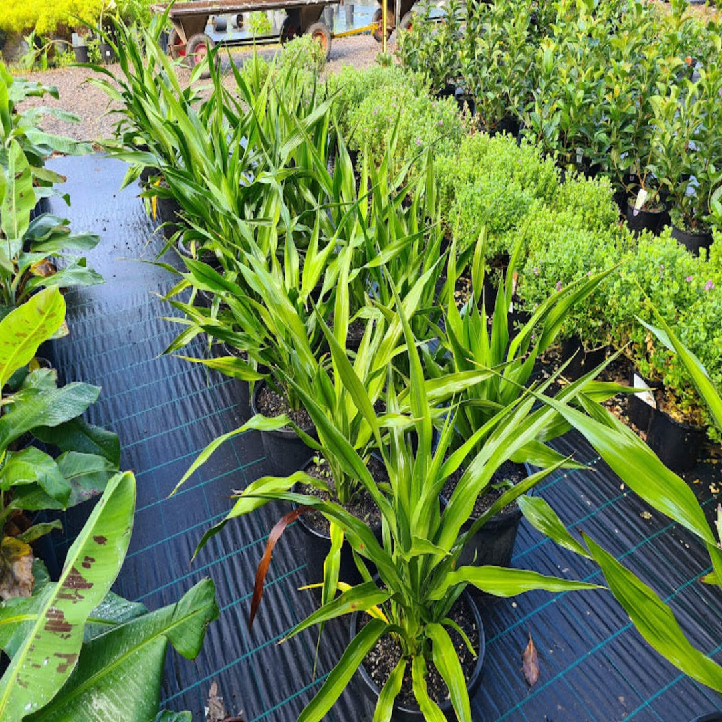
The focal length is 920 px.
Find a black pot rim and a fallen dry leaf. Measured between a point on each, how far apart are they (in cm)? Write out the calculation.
Black pot rim: pixel (469, 683), depth ≈ 160.5 cm
Fallen dry leaf: pixel (531, 662), depth ≈ 183.0 cm
Offset in the image plane ≈ 15.3 cm
Depth offset = 183.0 − 160.5 = 22.5 cm
Total distance = √(offset in the image plane² + depth offset²) = √(15.3² + 22.5²) = 27.2 cm
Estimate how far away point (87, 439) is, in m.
2.05
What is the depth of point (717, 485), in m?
2.16
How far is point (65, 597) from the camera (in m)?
1.39
